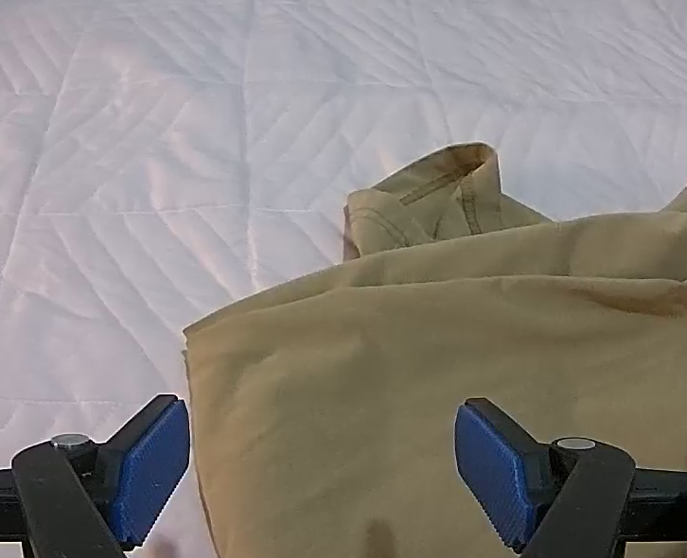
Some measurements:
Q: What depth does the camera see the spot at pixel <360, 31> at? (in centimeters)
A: ~54 cm
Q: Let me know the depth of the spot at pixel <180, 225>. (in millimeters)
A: ~380 mm
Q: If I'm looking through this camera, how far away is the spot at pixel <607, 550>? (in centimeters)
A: ~7 cm
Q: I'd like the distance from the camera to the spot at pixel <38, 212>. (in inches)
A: ~15 in
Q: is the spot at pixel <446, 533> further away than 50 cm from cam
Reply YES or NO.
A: NO
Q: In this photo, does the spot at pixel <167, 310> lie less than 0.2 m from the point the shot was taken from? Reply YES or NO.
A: NO
